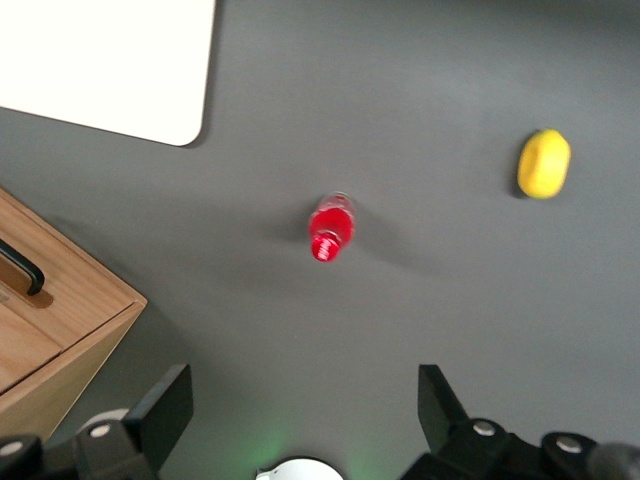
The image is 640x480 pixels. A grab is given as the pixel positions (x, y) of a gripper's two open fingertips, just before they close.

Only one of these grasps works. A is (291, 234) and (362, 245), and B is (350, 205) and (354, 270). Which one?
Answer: A

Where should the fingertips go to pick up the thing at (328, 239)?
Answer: [[303, 228], [353, 242]]

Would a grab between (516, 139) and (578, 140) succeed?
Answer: Yes

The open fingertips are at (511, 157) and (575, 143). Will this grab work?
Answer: Yes

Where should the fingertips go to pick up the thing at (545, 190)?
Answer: [[511, 169], [572, 159]]

